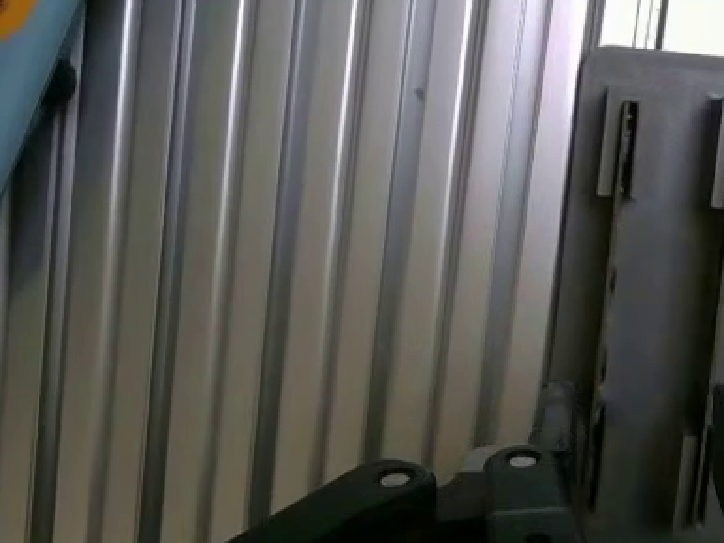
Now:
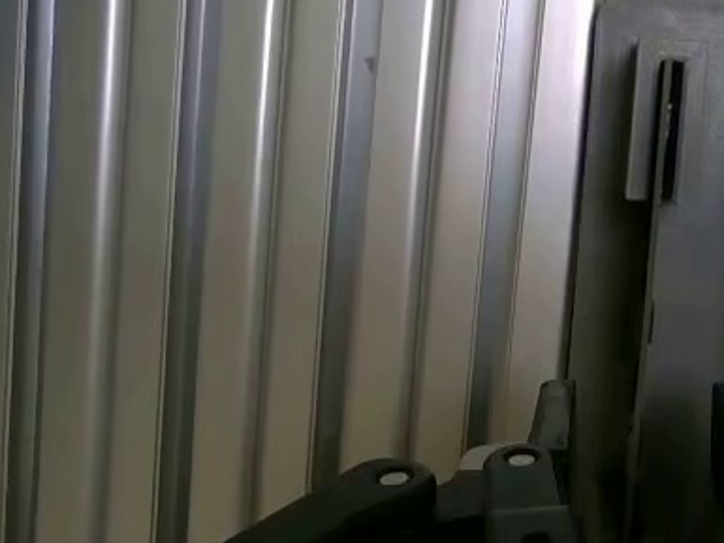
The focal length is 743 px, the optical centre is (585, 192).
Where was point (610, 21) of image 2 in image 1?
[592, 69]
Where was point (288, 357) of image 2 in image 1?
[355, 303]
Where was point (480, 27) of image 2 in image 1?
[499, 70]
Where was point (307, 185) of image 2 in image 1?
[373, 179]
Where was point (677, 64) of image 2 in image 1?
[633, 104]
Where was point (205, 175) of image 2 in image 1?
[300, 171]
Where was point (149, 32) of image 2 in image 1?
[263, 68]
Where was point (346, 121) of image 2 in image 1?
[402, 134]
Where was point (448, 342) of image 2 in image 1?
[470, 295]
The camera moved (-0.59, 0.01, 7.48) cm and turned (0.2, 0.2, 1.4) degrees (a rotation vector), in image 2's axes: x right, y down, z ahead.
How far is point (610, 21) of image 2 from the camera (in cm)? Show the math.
In image 1: (592, 69)
Lens distortion: small
Without the rotation = (592, 69) rotated by (-0.2, -0.2, -1.4) degrees = (586, 72)
Shift in y = 72 - 21 = 51 px
Pixels from centre = 72 - 192 = -120 px
Depth = (focal length * move down - pixels from centre * move ahead) / shift = (743 * 0.01 - (-120) * 7.48) / 51 = (7.43 - (-897.6)) / 51 = 905.03 / 51 = 17.7 cm
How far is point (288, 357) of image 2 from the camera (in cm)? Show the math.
In image 1: (355, 303)
Lens distortion: small
Without the rotation = (355, 303) rotated by (-0.2, -0.2, -1.4) degrees = (355, 311)
Shift in x = 355 - 288 = 67 px
Pixels from centre = 355 - 585 = -230 px
Depth = (focal length * move right - pixels from centre * move ahead) / shift = (743 * (-0.59) - (-230) * 7.48) / 67 = (-438.37 - (-1720.4)) / 67 = 1282.03 / 67 = 19.1 cm
